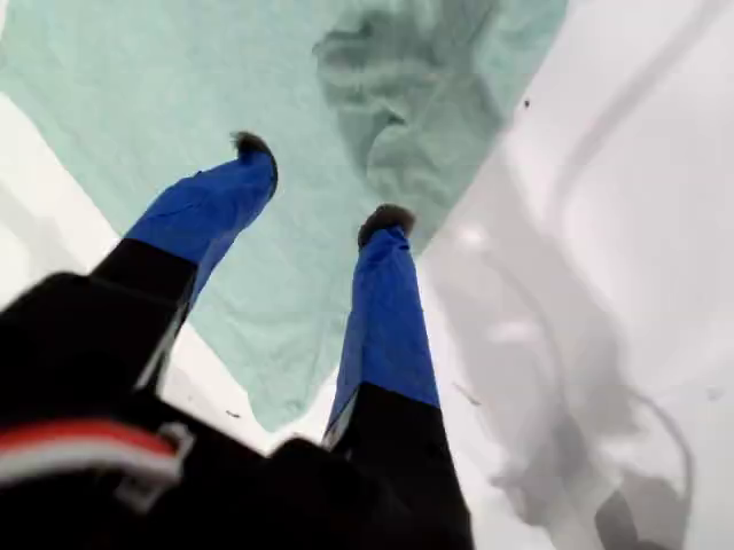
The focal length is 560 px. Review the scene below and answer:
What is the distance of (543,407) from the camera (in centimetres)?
27.8

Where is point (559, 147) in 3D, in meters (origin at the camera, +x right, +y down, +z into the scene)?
(0.076, -0.050, 0.219)

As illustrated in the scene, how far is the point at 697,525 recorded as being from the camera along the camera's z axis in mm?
259

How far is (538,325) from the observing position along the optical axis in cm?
26.0

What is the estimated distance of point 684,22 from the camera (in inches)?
7.14

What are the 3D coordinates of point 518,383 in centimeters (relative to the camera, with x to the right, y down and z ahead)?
(7.7, 5.3, 27.8)

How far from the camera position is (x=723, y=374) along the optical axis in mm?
225

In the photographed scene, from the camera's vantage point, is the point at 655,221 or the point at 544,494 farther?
the point at 544,494

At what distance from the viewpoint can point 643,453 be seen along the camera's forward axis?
26.2 cm

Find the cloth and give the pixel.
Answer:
(139, 93)

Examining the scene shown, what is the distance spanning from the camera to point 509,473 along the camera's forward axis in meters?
0.301

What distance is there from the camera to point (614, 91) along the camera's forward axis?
0.200m

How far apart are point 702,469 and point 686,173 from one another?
0.135m

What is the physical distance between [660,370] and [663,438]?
0.036 m

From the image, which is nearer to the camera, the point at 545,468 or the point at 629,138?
the point at 629,138

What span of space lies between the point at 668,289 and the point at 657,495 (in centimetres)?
10.9

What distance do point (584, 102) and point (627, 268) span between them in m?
0.069
